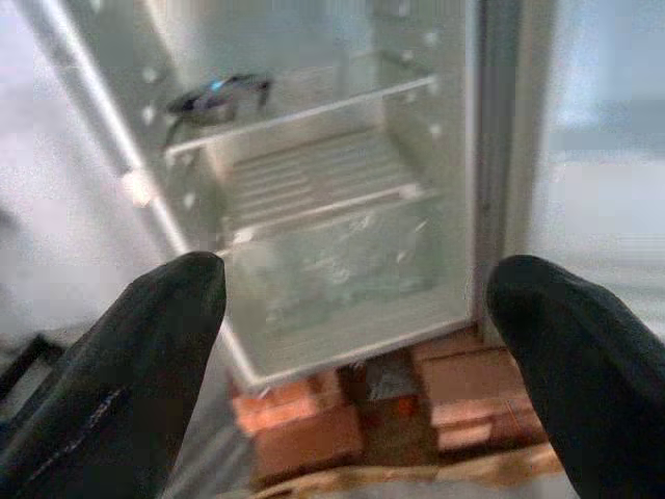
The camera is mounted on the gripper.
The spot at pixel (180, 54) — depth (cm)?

about 70.0 cm

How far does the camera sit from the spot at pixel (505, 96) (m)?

about 0.457 m

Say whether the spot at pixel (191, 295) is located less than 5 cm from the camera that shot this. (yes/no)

no

